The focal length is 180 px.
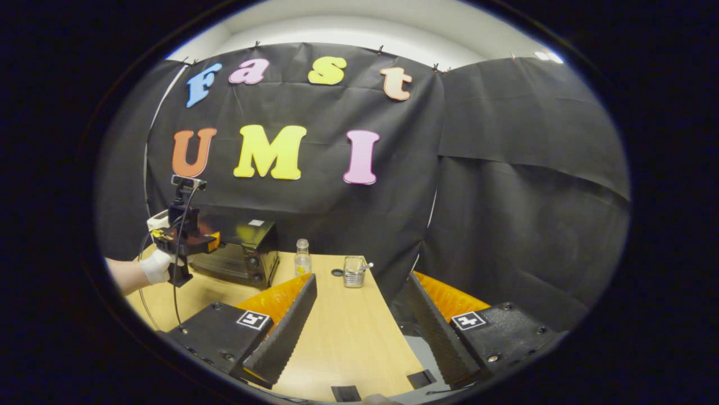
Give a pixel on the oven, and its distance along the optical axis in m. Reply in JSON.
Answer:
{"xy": [244, 253], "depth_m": 0.448}

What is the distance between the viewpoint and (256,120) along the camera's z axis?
69.9 cm

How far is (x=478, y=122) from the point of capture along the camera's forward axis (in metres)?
0.656

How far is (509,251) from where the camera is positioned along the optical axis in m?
0.500

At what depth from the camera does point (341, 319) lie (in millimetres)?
444

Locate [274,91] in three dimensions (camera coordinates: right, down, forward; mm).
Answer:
(-471, -711, 702)

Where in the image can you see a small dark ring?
[336,272]

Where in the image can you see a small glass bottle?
(303, 257)

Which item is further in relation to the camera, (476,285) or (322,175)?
(322,175)

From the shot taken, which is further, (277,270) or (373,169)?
(373,169)

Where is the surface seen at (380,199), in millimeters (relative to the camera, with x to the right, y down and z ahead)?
(101, -45, 913)

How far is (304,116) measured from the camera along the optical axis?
31.02 inches

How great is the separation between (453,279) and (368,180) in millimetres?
704

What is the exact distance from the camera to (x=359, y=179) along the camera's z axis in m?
0.874

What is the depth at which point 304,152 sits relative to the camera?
0.815 meters

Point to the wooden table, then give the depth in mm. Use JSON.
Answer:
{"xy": [348, 337], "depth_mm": 371}

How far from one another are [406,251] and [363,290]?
1.624ft

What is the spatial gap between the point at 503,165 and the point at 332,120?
2.749ft

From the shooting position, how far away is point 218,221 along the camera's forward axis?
1.790 feet

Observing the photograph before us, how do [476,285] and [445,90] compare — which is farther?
[445,90]

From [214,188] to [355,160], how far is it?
747 millimetres
